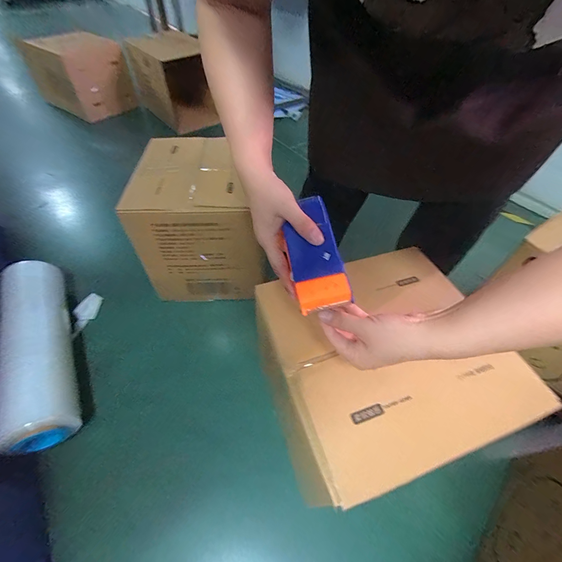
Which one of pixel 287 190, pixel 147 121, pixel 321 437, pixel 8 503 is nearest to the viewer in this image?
pixel 287 190

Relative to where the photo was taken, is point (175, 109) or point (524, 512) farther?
point (175, 109)

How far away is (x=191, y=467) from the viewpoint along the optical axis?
26.31 inches

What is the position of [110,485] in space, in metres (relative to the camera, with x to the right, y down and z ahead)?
(-0.366, 0.439, 0.609)

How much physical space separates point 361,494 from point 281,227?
0.324m

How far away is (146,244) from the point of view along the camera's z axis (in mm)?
707

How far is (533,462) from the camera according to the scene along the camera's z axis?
0.593 meters

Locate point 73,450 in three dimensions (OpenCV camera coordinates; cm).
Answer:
(-45.1, 36.8, 61.7)

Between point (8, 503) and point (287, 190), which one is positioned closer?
point (287, 190)

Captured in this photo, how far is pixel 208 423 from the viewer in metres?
0.737

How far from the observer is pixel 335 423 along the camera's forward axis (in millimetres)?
373

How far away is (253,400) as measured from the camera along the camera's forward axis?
77.7 centimetres

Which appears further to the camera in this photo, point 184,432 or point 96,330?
point 96,330

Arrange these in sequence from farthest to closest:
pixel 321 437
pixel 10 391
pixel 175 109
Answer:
1. pixel 175 109
2. pixel 10 391
3. pixel 321 437

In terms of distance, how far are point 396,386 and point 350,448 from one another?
4.27 inches

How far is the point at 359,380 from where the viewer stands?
404 millimetres

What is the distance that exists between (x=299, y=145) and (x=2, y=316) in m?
0.804

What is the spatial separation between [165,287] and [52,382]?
334mm

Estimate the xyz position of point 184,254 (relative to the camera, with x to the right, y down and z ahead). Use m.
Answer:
(-0.252, -0.069, 0.743)

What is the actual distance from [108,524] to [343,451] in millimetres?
547

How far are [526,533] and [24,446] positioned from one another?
36.76 inches

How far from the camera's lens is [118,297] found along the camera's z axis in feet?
3.059

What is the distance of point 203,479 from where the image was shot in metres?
0.654
